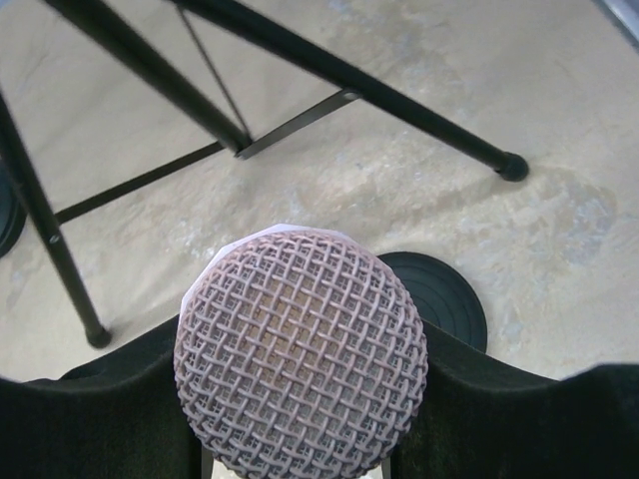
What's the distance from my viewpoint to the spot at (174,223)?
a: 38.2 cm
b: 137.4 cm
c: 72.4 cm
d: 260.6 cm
a
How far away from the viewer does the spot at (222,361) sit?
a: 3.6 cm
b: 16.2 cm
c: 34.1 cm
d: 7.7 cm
d
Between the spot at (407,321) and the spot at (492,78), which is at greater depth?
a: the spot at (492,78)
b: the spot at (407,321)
a
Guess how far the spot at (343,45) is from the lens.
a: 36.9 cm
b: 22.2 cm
a
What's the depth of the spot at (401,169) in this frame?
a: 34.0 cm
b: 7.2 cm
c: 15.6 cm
a
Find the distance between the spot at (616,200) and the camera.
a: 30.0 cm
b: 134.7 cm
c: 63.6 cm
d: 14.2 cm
a
